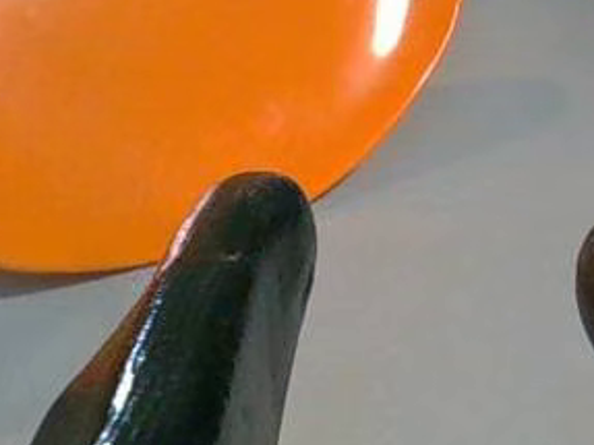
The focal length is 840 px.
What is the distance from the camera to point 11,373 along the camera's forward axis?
0.601ft

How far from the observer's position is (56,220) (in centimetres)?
21.4

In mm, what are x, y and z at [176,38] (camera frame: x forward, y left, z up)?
(250, 35, 54)

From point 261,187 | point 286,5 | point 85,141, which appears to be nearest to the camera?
point 261,187

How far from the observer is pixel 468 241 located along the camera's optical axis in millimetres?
242

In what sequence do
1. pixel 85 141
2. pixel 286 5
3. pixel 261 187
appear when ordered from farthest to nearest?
pixel 286 5
pixel 85 141
pixel 261 187

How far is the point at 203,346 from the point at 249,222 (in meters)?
0.021

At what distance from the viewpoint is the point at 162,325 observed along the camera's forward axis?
7.0 centimetres

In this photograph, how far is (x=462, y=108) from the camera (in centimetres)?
33.6

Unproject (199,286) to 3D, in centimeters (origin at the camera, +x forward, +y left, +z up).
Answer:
(7.4, 0.8, -0.5)

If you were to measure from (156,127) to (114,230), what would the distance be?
3.5 cm

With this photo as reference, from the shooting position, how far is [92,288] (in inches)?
8.13

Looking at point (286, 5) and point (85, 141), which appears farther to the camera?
point (286, 5)

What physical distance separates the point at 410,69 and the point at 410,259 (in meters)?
0.084

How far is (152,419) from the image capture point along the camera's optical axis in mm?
63

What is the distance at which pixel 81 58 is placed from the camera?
23.0 cm

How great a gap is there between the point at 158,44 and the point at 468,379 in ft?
0.427

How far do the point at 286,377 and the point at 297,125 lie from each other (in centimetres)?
17.9

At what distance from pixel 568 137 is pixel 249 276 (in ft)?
0.883

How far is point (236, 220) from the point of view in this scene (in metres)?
0.087

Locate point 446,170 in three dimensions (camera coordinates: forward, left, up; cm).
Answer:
(28.2, -5.1, 1.8)

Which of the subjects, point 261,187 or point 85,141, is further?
point 85,141
